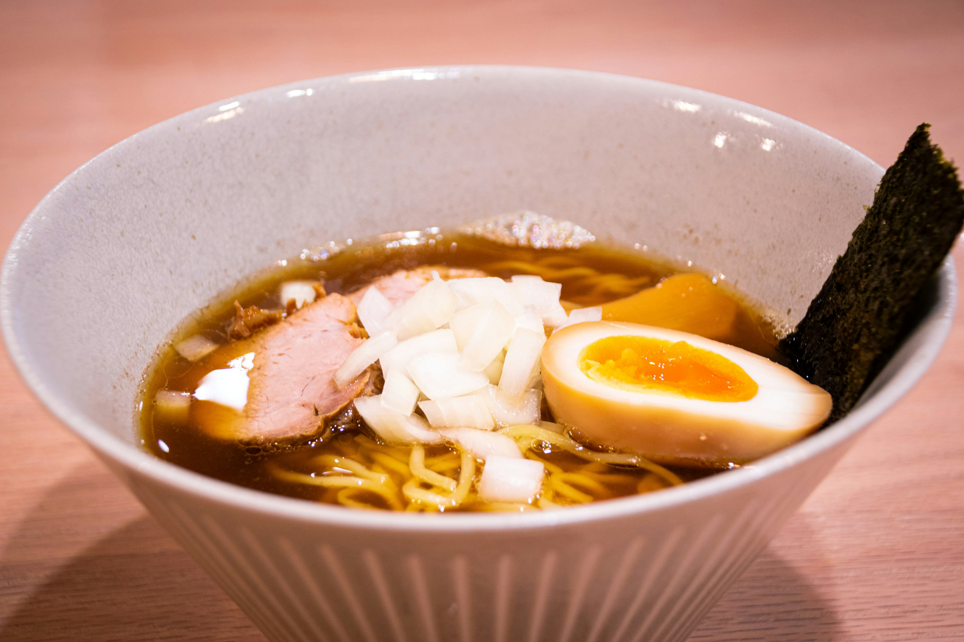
Query: whats closer to the camera the soft-boiled egg half or the chashu pork slice located at 293,375
Result: soft-boiled egg half
Query: Please tell me the depth of pixel 335,433 as seen from the camera. (in mm)
Result: 193
Query: Compute the depth of the diced white onion located at 394,422 in camera coordinates. (in mm)
Result: 188
Query: Measure the straight-line distance from the diced white onion located at 394,422 to the egg yolk located at 665,369. (in mm)
Result: 53
Query: How far into the scene is the egg yolk located at 665,369, counting from the camera, in mm?
Result: 180
Query: depth of pixel 252,258 relative to pixel 46,497, how much more
(in mm)
Result: 35
Query: How far is pixel 616,354 from me, looking through this camera, in mm?
Result: 184
